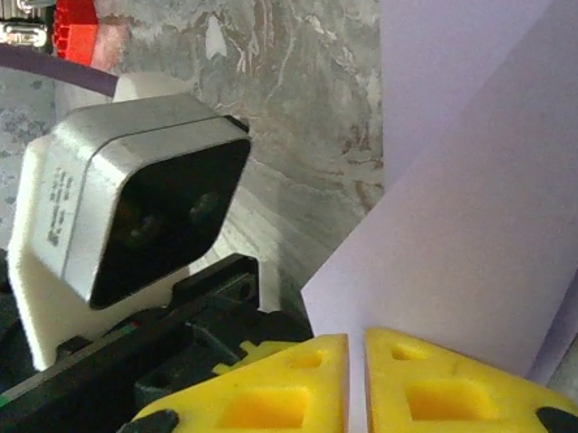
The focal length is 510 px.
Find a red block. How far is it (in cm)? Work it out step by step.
Pixel: (77, 20)
Endpoints: (55, 27), (98, 27)
Size in the image = 98 - 55 = 43 px
Real size: about 3.0 cm
Depth = focal length * real size / size in the image = 510 * 3.0 / 43 = 35.6 cm
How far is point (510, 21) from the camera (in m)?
0.10
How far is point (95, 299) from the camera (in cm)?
11.1
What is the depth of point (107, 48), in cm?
36.9
